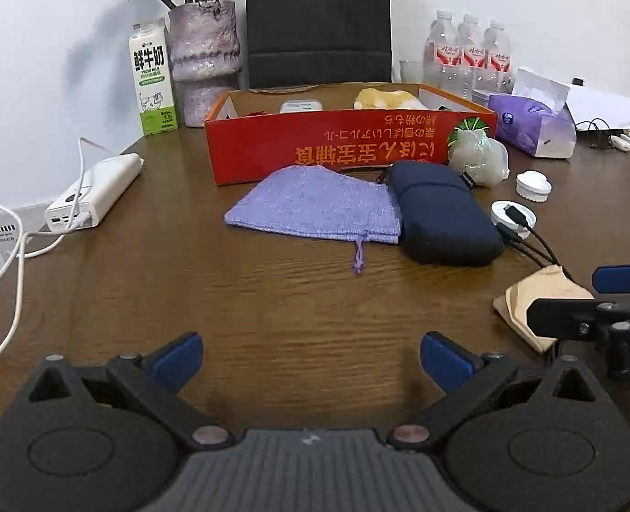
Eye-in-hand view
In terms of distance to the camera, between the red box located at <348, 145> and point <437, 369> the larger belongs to the red box located at <348, 145>.
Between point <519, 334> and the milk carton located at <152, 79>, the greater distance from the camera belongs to the milk carton located at <152, 79>.
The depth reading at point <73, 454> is 4 centimeters.
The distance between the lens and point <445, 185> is 25 centimeters.
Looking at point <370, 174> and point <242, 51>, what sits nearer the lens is point <370, 174>.
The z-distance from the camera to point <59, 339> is 17 centimeters.
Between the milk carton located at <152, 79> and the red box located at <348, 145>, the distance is 44 centimeters.
